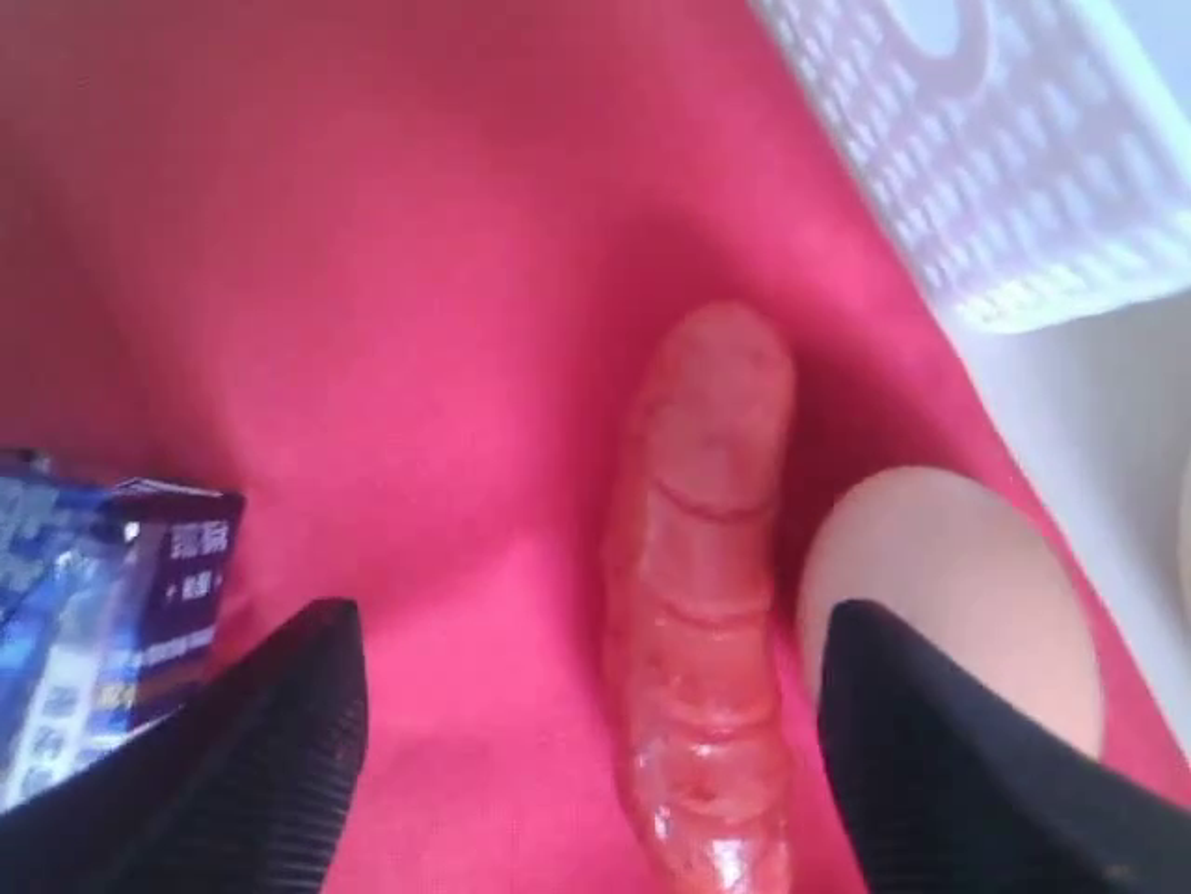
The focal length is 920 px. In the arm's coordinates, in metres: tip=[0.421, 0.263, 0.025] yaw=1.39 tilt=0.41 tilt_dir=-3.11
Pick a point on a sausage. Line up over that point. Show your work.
Sausage: pixel (706, 596)
Going straight down, the gripper lands at: (612, 632)
Offset right in the picture: about 0.015 m
Offset up in the picture: about 0.006 m
Picture right, in the arm's axes = (cos(yaw), sin(yaw)) = (cos(1.39), sin(1.39)) = (0.180, 0.984)
Picture up, in the arm's axes = (-sin(yaw), cos(yaw)) = (-0.984, 0.180)
Move = offset right * picture right + offset up * picture up = 0.015 * (0.180, 0.984) + 0.006 * (-0.984, 0.180) = (-0.003, 0.016) m
New position = tip + move = (0.421, 0.263) + (-0.003, 0.016) = (0.418, 0.279) m
Distance to move = sqrt((-0.003)^2 + 0.016^2) = 0.016 m
Lined up to begin with (within 0.02 m)? 0.016 < 0.02, so yes
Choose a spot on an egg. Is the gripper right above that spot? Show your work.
Egg: pixel (950, 596)
Going straight down, the gripper lands at: (612, 632)
Offset right in the picture: about 0.048 m
Offset up in the picture: about 0.010 m
Picture right, in the arm's axes = (cos(yaw), sin(yaw)) = (cos(1.39), sin(1.39)) = (0.180, 0.984)
Picture up, in the arm's axes = (-sin(yaw), cos(yaw)) = (-0.984, 0.180)
Move = offset right * picture right + offset up * picture up = 0.048 * (0.180, 0.984) + 0.010 * (-0.984, 0.180) = (-0.001, 0.049) m
New position = tip + move = (0.421, 0.263) + (-0.001, 0.049) = (0.420, 0.312) m
Distance to move = sqrt((-0.001)^2 + 0.049^2) = 0.049 m
Lined up (within 0.02 m)? 0.049 >= 0.02, so no
